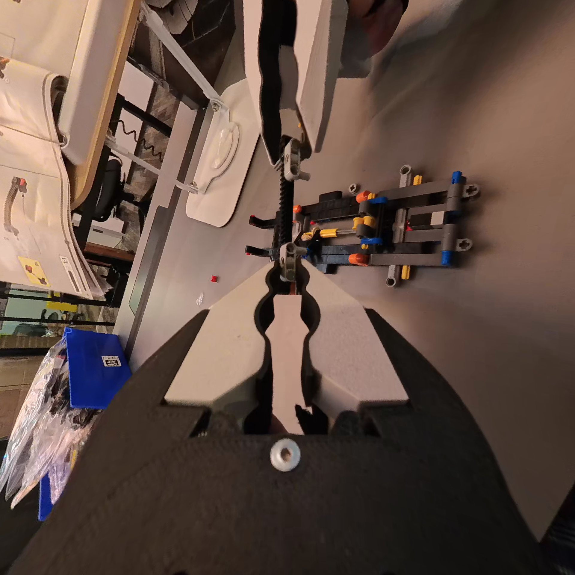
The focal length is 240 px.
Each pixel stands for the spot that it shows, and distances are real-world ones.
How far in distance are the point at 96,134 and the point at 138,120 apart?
435.9 cm

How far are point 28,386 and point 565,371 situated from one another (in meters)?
3.804

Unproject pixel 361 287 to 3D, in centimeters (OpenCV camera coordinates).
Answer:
(5.9, 0.0, 19.2)

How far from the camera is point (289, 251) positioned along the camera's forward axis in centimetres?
14.7

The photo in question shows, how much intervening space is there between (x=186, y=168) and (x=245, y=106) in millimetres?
194

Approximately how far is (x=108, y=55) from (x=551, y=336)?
1.344 feet

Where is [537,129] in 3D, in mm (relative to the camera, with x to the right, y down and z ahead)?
(141, -89, 136)

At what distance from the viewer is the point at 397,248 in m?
0.170

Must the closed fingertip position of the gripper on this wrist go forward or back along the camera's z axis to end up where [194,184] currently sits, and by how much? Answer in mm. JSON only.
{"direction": "forward", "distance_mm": 238}

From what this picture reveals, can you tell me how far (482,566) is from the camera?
0.037 metres

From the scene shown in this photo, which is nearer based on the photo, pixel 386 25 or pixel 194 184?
pixel 386 25

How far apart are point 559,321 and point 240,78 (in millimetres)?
493

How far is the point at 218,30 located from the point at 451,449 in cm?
62.8

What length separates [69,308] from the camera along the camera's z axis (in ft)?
14.611

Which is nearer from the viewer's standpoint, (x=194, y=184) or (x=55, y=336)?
(x=194, y=184)

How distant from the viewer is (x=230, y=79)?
1.361ft

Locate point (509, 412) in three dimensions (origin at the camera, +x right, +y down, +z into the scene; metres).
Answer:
(0.115, 0.065, 0.125)

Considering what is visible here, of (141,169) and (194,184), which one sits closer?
(194,184)

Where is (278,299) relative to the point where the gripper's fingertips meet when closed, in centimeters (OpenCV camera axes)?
(-1.0, 2.8, 10.1)

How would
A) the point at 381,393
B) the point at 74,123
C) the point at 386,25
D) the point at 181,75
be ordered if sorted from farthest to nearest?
the point at 181,75 → the point at 74,123 → the point at 386,25 → the point at 381,393

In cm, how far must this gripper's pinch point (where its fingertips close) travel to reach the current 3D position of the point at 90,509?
12.6

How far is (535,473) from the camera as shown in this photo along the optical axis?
11.6 centimetres

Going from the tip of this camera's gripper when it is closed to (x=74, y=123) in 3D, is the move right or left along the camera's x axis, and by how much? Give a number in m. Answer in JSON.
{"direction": "left", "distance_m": 0.201}

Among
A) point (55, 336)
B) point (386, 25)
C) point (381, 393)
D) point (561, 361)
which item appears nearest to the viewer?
point (381, 393)

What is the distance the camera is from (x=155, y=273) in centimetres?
50.8

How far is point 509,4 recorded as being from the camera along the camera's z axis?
0.154 meters

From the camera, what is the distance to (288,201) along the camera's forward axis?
0.503 feet
